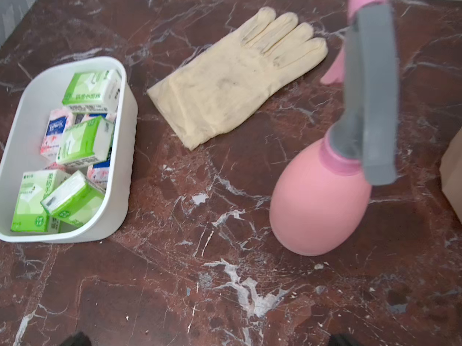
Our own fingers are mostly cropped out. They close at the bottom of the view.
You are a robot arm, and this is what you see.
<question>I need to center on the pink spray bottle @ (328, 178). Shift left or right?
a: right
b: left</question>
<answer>a: right</answer>
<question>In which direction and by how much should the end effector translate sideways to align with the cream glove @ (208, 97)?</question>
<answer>0.4 centimeters left.</answer>
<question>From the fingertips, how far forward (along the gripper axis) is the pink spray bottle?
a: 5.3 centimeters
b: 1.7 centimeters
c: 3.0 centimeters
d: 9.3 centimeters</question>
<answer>d: 9.3 centimeters</answer>
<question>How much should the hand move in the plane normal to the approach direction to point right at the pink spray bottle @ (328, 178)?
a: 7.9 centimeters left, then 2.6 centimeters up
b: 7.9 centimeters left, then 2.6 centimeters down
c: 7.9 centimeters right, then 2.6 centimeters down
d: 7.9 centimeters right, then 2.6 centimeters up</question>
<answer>d: 7.9 centimeters right, then 2.6 centimeters up</answer>
